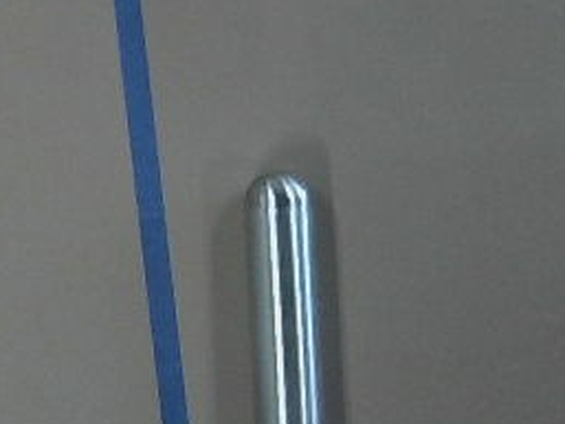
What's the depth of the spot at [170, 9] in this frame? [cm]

Approximately 36.5 cm.

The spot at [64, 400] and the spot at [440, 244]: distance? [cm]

Approximately 14.9 cm.

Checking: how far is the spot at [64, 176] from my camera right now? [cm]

Approximately 36.3 cm.

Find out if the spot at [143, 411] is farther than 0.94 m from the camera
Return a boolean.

False

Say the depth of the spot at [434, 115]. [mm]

Approximately 388 mm.

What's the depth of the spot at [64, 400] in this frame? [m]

Approximately 0.371 m.

